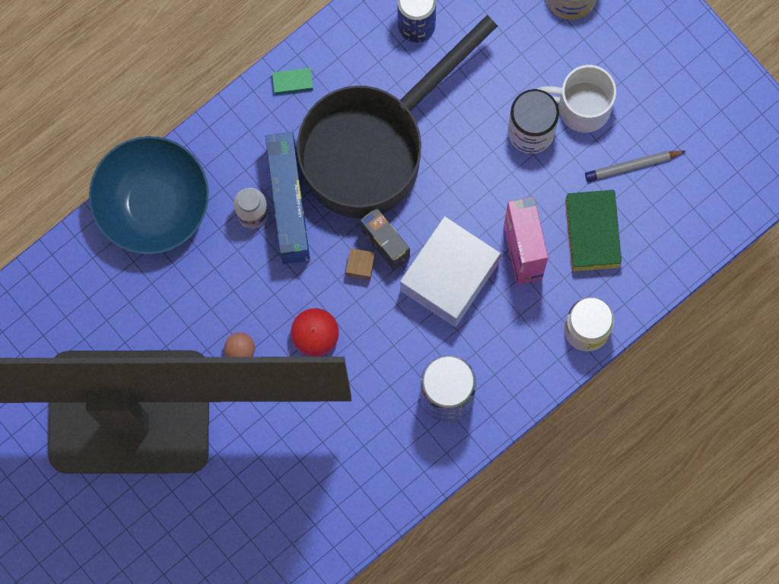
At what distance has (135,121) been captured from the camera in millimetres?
4927

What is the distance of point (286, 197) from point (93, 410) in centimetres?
43.9

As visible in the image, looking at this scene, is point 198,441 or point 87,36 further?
point 87,36

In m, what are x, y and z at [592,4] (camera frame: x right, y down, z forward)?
(0.282, -0.401, 3.954)

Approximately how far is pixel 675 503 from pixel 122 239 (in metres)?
1.310

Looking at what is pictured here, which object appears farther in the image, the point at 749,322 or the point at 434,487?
the point at 749,322

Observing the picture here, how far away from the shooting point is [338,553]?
3.880 m

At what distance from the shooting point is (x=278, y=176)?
387.5cm

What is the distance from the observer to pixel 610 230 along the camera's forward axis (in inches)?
153.84

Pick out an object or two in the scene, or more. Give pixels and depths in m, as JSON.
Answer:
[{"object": "sponge", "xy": [593, 230], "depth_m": 3.908}, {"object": "pot", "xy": [370, 139], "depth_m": 3.967}]

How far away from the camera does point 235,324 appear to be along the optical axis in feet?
12.897

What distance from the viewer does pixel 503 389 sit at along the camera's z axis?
391.4 cm

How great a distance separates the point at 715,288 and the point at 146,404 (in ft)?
4.353

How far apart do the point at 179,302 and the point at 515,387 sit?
0.480 m

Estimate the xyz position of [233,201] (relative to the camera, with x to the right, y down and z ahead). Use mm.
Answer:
(-217, -127, 3959)

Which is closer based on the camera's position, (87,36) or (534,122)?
(534,122)

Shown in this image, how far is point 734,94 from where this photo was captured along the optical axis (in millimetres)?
3977

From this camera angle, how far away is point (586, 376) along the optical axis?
391.6cm
